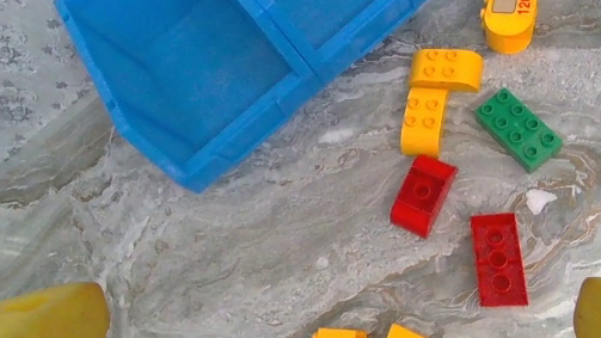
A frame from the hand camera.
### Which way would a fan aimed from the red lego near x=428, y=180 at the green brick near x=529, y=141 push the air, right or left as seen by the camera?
Right

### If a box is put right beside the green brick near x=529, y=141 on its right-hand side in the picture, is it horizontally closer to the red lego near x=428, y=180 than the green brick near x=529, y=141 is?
No

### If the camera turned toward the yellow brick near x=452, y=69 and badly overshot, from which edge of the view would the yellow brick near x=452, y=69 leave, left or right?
Left

